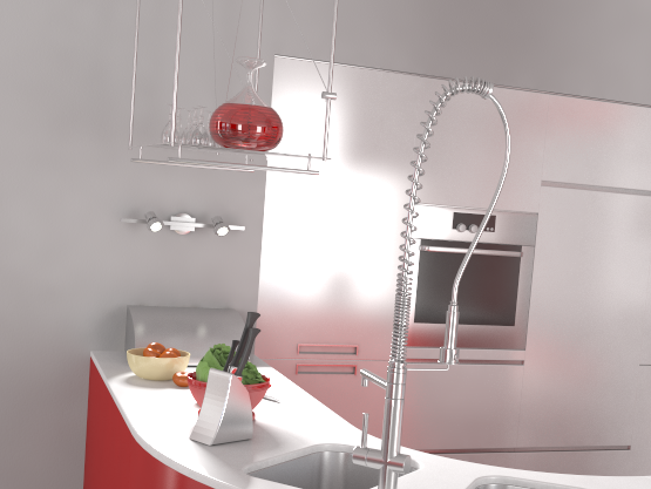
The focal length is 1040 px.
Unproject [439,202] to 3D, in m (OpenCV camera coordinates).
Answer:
(0.47, -0.17, 4.28)

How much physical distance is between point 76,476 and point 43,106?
1.35 metres

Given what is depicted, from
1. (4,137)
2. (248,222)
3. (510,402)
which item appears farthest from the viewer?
(510,402)

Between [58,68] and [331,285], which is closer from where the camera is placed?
[58,68]

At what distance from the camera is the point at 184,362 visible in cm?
343

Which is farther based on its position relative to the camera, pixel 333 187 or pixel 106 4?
pixel 333 187

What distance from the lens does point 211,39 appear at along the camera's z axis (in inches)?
156

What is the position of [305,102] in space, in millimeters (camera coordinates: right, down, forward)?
(-73, -547, 4088)

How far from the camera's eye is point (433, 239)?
429 cm

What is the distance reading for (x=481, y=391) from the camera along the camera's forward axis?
4405mm

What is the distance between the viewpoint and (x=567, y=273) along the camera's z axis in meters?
4.49

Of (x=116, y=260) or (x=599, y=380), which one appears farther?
(x=599, y=380)

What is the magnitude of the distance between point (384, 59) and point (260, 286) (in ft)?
3.36

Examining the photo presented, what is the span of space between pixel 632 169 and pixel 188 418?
2.53 metres

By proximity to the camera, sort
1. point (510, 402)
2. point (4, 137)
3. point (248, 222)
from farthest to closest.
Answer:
point (510, 402) > point (248, 222) > point (4, 137)

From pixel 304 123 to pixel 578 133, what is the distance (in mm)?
1229

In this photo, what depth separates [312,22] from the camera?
4076 mm

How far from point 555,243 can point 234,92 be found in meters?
1.52

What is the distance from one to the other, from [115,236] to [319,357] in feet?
3.02

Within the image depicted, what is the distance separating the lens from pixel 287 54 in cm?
405

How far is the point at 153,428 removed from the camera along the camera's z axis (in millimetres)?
2762

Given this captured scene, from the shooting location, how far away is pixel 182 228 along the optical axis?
3968mm

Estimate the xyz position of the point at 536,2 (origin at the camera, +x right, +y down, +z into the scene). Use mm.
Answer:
(885, -1013, 4348)
